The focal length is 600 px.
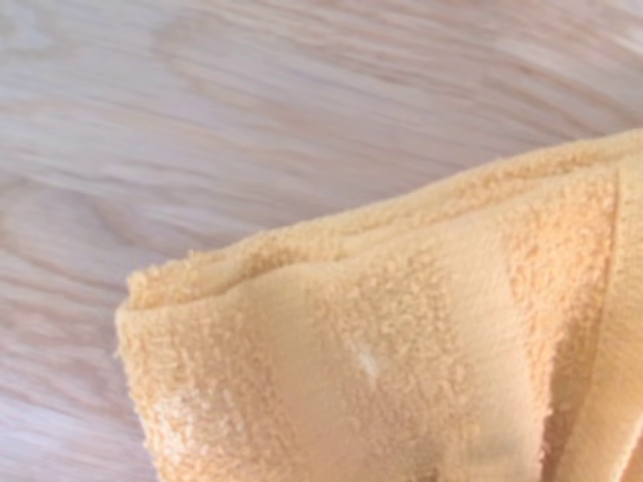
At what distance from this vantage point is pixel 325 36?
18.2 centimetres

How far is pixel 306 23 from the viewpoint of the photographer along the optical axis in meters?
0.182

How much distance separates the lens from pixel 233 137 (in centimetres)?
18.2

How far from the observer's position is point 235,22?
18.0cm

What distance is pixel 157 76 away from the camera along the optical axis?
17.9 cm

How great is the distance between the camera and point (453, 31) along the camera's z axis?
18.5 centimetres

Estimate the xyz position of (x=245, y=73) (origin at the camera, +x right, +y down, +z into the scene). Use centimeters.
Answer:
(-2.5, -5.1, 18.1)

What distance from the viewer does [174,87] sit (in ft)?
0.589

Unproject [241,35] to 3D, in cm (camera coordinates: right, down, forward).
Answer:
(-2.6, -6.2, 18.0)

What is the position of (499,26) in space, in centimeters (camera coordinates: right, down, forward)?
(5.2, -6.7, 18.6)

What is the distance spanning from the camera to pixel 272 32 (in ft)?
0.594

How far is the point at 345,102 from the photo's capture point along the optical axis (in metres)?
0.184
